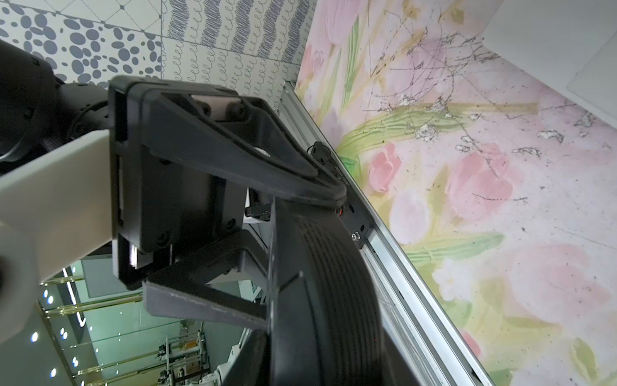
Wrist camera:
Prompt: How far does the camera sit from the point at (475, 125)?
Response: 26.5 centimeters

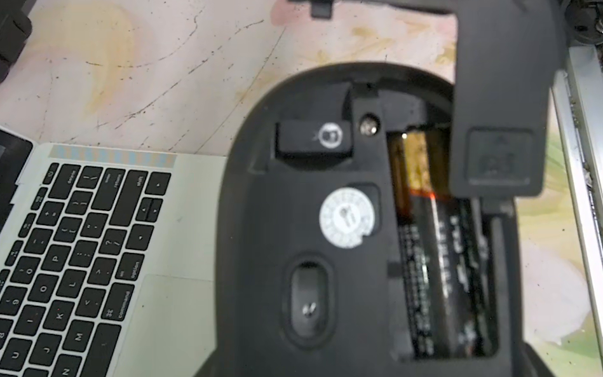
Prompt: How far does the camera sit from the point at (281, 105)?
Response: 9.1 centimeters

